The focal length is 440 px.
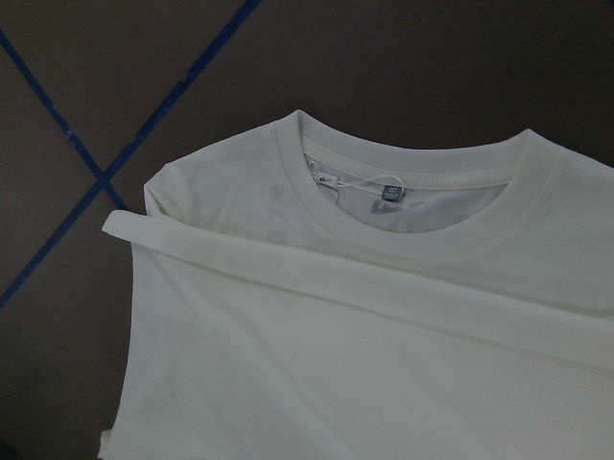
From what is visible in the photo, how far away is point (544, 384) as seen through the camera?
0.310 metres

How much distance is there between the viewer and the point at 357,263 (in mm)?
349

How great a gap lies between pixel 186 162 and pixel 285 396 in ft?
0.729

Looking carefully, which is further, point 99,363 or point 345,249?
point 99,363

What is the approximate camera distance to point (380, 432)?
0.357 metres

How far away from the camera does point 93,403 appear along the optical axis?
471 millimetres

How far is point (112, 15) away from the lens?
16.07 inches

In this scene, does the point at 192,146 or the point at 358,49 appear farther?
the point at 192,146

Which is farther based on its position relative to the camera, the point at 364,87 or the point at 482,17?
the point at 364,87

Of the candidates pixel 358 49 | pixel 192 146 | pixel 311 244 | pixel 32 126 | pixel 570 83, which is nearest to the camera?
pixel 570 83

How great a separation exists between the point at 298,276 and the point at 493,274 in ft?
0.490

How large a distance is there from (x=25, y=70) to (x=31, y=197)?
13.2 centimetres

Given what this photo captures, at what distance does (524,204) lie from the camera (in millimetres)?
302

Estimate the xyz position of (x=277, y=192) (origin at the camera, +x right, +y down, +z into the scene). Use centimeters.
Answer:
(-2.5, -3.0, 36.6)

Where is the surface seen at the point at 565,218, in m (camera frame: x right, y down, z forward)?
(0.171, -0.006, 0.294)

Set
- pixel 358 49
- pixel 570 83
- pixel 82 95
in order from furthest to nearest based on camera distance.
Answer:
pixel 82 95 > pixel 358 49 > pixel 570 83

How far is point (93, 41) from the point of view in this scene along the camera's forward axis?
1.377 feet

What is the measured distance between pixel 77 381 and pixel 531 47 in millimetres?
521

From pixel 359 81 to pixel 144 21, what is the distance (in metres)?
0.209

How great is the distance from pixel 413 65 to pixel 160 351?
0.340 meters

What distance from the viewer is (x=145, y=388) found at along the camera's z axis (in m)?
0.442

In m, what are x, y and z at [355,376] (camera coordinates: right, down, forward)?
(0.038, 0.120, 0.360)

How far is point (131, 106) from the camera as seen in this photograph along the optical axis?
410 mm
